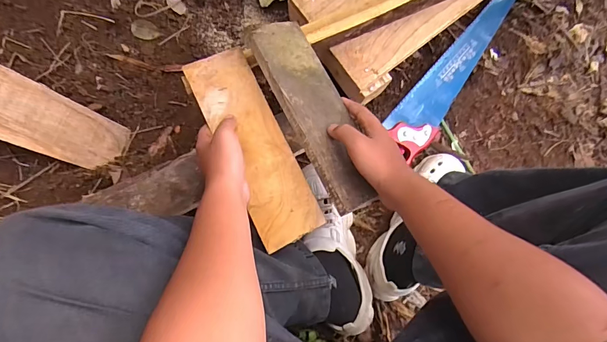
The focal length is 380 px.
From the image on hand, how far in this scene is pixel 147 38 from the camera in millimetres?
670

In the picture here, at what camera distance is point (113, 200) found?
534 mm

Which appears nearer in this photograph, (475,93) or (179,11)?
(179,11)

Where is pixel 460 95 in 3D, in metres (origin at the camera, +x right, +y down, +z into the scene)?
(0.315, -0.151, 0.758)

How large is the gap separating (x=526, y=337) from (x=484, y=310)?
0.03 meters

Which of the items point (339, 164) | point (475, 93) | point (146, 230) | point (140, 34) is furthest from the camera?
point (475, 93)

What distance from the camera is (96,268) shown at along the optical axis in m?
0.32

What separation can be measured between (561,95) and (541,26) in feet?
0.50

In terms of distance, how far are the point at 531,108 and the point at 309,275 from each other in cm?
58.7

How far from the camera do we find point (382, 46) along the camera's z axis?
24.49 inches

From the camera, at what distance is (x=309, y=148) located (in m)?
0.47

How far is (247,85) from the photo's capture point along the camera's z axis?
21.09 inches

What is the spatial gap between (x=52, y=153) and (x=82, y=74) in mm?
147

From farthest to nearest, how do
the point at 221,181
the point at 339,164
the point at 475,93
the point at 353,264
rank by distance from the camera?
1. the point at 475,93
2. the point at 353,264
3. the point at 339,164
4. the point at 221,181

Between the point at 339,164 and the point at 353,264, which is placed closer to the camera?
the point at 339,164

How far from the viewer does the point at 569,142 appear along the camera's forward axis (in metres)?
0.77

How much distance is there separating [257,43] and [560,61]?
0.67 meters

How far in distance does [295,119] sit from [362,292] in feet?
0.99

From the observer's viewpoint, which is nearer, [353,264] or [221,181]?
[221,181]

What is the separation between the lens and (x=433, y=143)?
0.75 metres

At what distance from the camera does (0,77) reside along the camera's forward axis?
49.4 centimetres

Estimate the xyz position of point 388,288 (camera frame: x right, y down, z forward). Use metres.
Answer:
(0.138, 0.191, 0.618)

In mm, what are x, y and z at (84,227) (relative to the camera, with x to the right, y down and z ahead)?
(-199, 51, 344)
